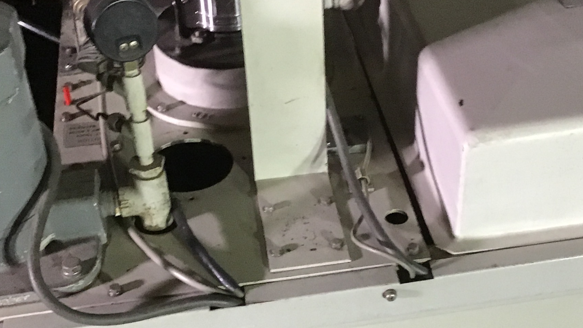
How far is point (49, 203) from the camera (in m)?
0.84
